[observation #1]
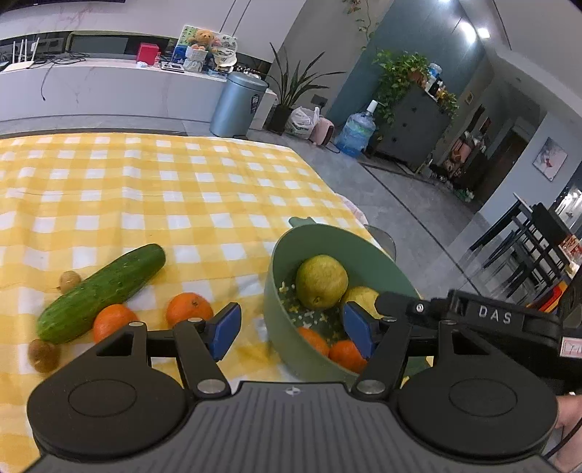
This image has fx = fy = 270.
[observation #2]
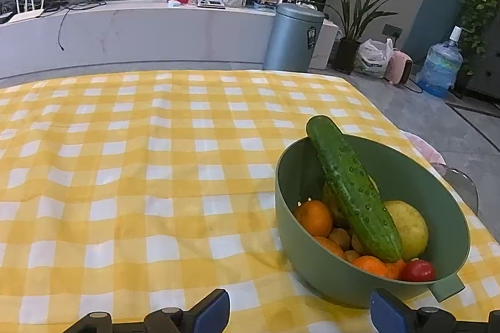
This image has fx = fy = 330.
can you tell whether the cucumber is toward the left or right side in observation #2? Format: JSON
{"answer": "right"}
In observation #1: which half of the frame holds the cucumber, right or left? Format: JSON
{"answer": "left"}
